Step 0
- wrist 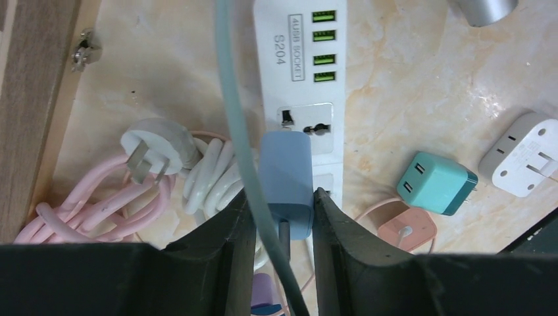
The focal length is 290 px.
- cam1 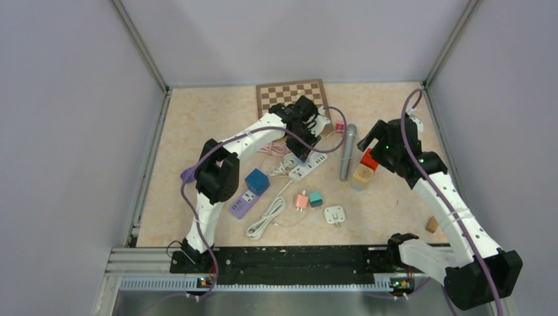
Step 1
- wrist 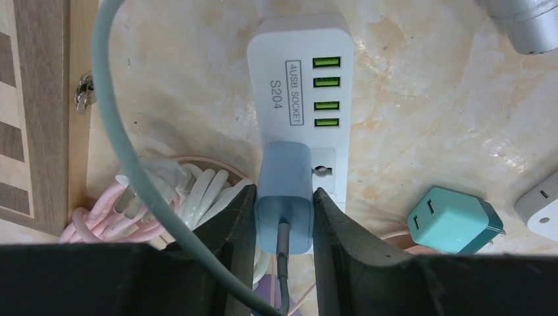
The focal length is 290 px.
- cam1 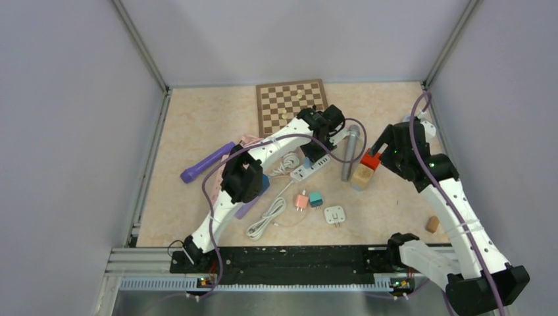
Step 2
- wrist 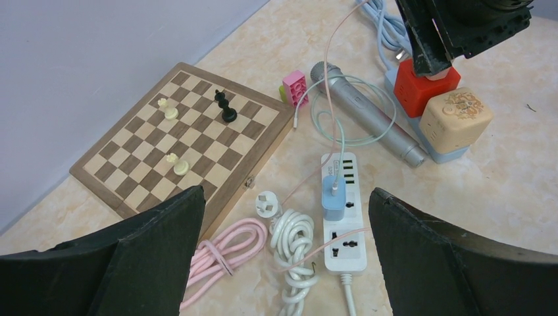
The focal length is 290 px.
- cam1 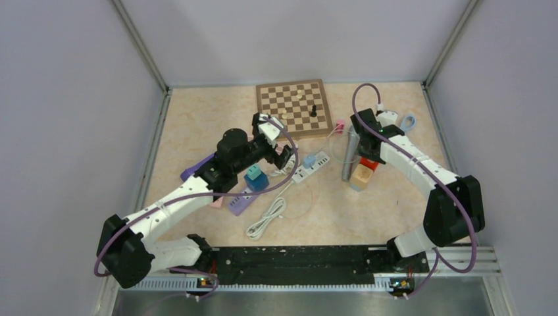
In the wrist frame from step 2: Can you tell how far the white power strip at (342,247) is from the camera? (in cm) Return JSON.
{"answer_cm": 34}
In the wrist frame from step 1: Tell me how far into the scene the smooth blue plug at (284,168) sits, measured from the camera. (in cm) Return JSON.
{"answer_cm": 14}
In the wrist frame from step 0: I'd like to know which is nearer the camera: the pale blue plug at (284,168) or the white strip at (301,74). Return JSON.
{"answer": "pale blue plug"}
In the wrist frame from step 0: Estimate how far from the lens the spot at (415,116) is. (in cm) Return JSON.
{"answer_cm": 21}
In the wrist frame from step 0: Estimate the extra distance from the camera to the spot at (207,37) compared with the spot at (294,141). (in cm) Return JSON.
{"answer_cm": 3}
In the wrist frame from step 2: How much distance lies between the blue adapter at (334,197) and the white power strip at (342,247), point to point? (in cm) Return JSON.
{"answer_cm": 6}
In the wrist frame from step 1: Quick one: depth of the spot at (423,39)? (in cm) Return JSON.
{"answer_cm": 15}
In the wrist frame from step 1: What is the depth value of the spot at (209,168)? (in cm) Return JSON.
{"answer_cm": 19}
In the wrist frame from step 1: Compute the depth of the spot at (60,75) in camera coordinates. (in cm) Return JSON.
{"answer_cm": 15}
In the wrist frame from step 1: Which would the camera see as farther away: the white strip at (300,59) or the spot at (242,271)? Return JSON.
{"answer": "white strip at (300,59)"}
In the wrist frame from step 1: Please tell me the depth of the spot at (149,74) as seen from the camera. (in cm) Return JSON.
{"answer_cm": 17}
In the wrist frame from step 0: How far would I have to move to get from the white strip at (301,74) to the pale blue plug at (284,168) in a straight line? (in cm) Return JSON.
{"answer_cm": 6}
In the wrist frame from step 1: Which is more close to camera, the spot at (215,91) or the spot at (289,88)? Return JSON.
{"answer": "spot at (289,88)"}
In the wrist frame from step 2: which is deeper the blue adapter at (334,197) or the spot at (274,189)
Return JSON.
{"answer": "spot at (274,189)"}
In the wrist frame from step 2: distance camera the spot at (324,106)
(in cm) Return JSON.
{"answer_cm": 49}
